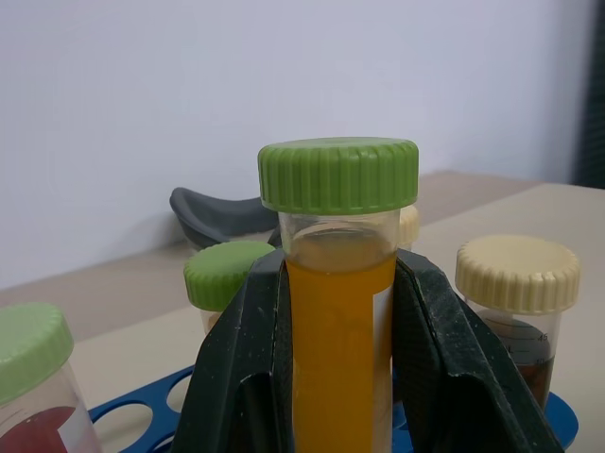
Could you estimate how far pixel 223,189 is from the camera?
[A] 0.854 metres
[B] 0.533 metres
[B]
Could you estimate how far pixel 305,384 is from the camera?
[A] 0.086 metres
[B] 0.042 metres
[A]
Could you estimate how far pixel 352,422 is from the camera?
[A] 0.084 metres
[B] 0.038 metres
[A]
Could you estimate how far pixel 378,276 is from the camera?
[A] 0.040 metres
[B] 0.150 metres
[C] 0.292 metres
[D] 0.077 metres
[D]
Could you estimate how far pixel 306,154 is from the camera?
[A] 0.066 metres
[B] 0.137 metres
[A]
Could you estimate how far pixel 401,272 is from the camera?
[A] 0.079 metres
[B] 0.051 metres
[A]
